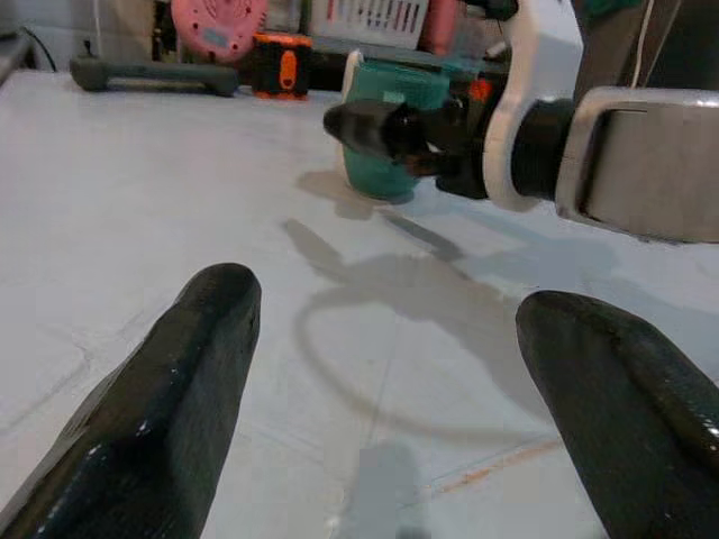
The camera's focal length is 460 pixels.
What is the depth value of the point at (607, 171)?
about 0.201 metres
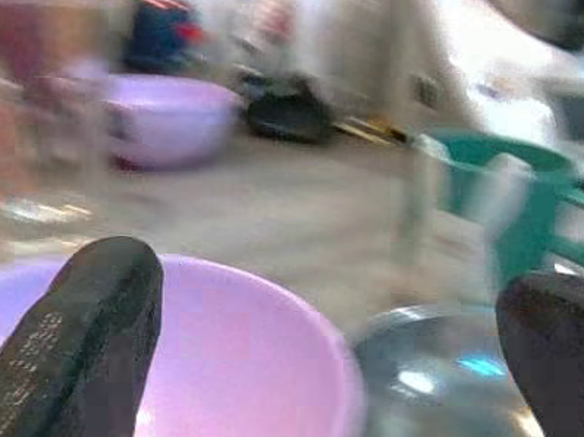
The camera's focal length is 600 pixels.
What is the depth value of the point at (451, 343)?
about 0.248 metres
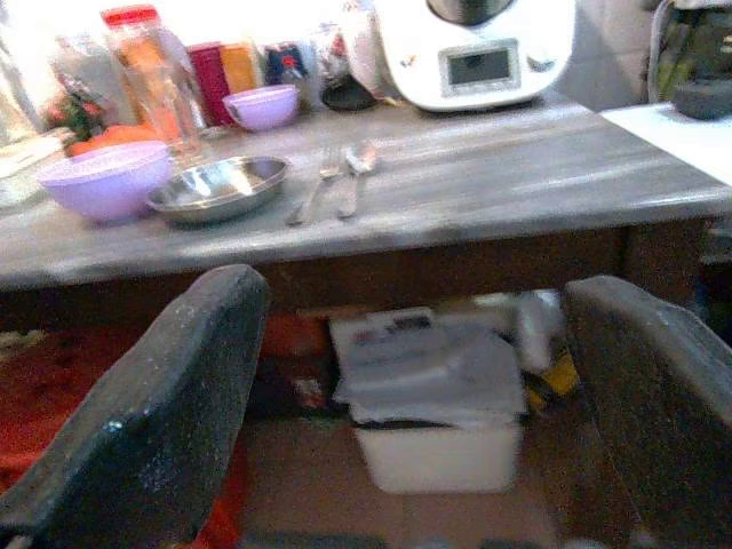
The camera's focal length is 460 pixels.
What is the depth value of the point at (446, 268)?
about 0.412 metres
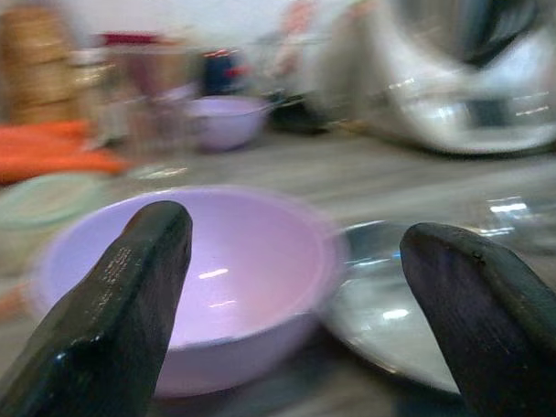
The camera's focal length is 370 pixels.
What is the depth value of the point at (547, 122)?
about 0.565 metres
